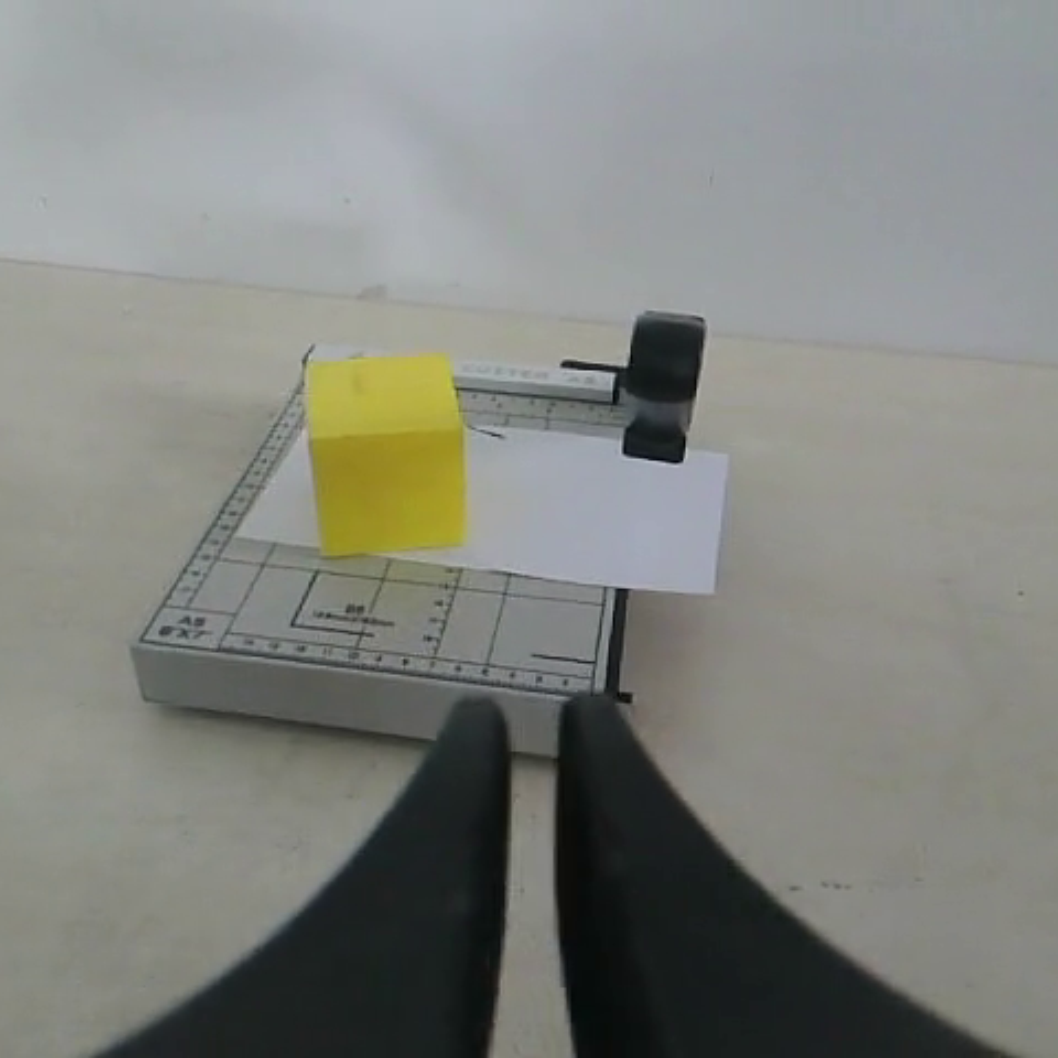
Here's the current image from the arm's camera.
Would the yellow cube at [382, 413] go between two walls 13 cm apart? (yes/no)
yes
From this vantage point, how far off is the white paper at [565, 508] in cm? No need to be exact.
48 cm
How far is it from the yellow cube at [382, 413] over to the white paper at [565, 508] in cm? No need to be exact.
10 cm
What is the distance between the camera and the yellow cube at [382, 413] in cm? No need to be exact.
43 cm
